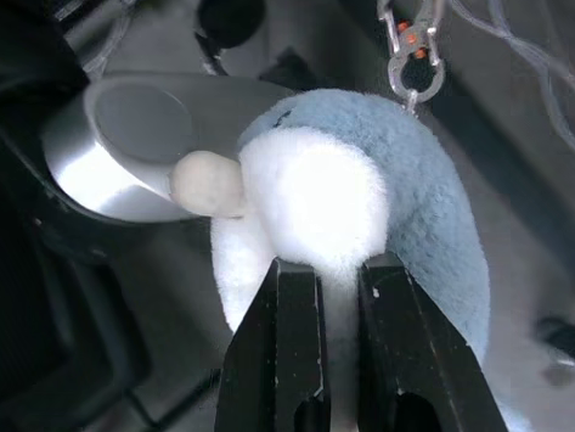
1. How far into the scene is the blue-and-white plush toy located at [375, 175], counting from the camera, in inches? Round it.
4 in.
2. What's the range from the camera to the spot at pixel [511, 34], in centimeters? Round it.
The camera is 80 cm from the spot at pixel [511, 34].
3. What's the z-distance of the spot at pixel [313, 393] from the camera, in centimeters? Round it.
Its depth is about 6 cm.
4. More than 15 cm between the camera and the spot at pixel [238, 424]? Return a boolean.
false
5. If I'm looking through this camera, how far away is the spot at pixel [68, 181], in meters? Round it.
It's roughly 0.24 m from the lens.
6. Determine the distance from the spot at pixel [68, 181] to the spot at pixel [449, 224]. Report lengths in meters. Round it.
0.20 m
